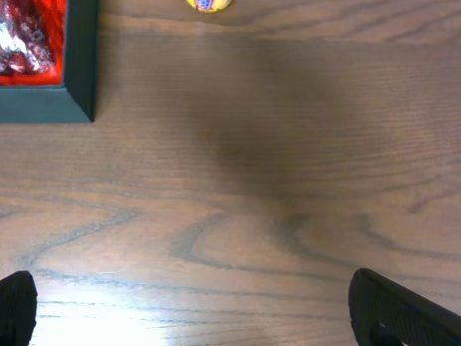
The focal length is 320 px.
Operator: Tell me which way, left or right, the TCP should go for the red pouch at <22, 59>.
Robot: left
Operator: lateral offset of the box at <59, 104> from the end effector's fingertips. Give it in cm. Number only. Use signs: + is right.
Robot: -10.5
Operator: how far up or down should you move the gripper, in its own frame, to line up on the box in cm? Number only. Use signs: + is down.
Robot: -1.7
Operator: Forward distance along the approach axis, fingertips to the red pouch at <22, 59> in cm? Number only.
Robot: 22.1
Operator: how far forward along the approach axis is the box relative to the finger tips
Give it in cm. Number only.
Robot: 18.8
